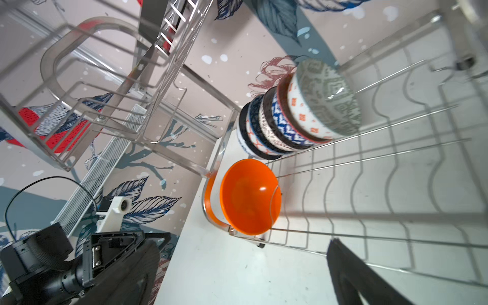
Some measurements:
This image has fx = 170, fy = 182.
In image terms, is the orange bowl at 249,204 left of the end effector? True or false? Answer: false
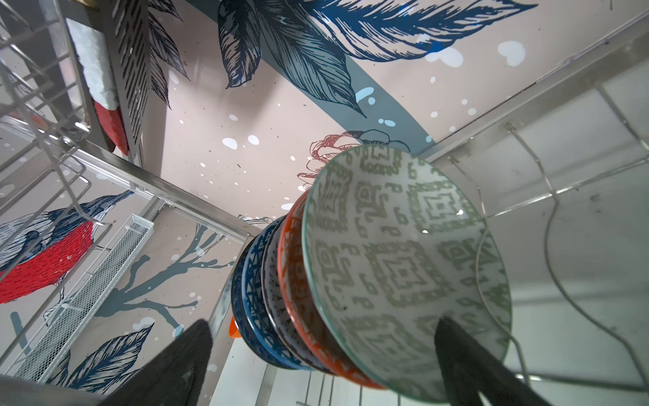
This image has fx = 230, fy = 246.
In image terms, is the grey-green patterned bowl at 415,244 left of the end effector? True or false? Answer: false
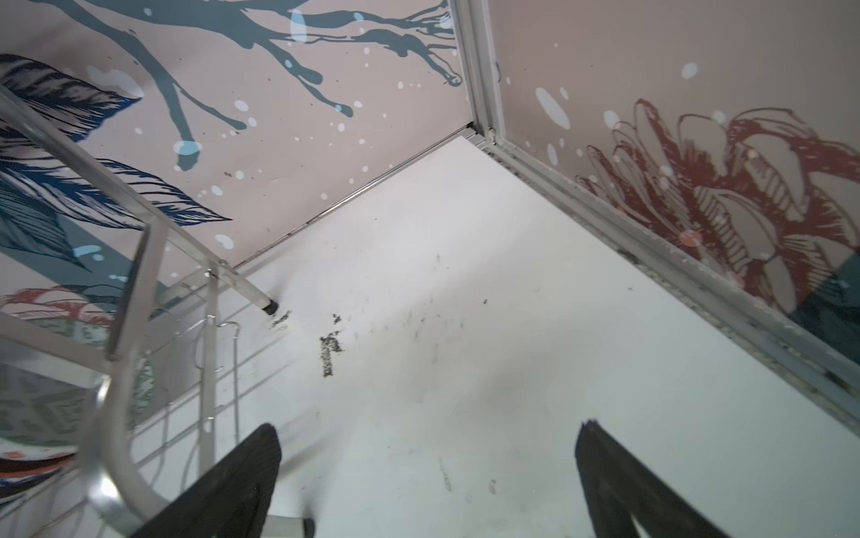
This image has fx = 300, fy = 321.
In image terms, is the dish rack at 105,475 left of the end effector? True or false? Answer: true
